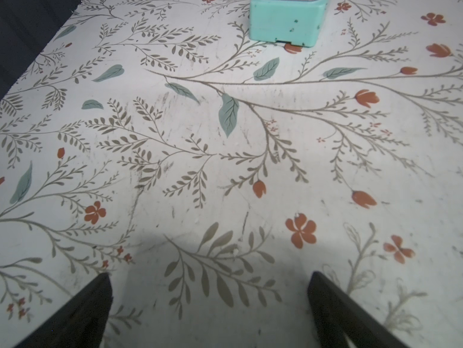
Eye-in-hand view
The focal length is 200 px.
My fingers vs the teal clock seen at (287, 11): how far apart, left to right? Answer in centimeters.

6.3 centimeters to the right

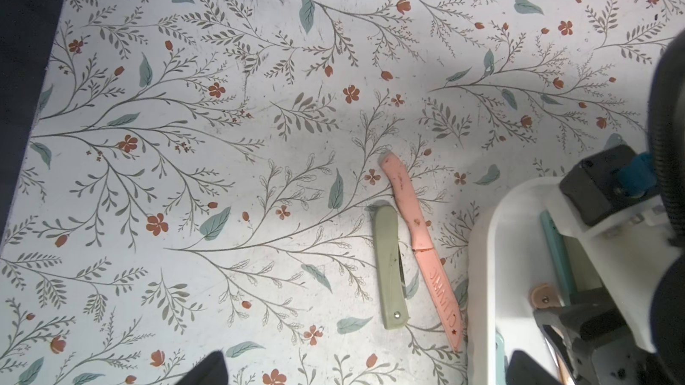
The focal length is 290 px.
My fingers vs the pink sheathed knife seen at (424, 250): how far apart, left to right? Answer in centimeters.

5.3 centimeters to the right

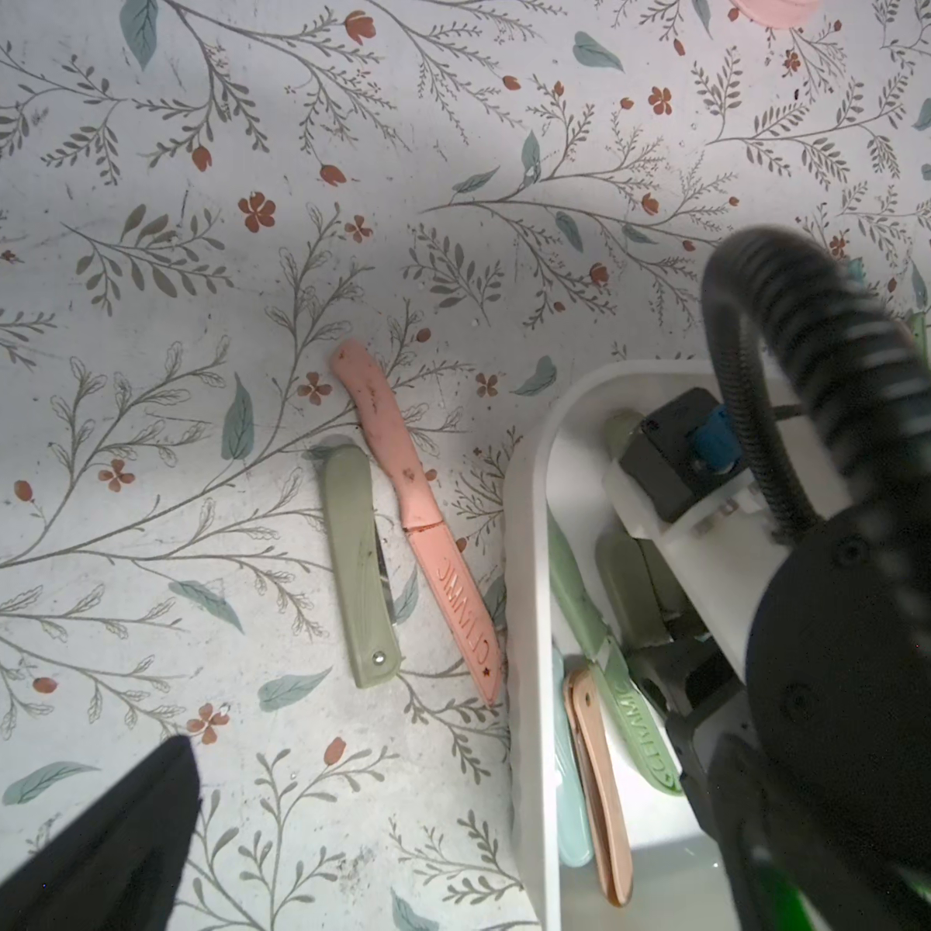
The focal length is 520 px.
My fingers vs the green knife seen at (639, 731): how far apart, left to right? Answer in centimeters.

9.3 centimeters to the right

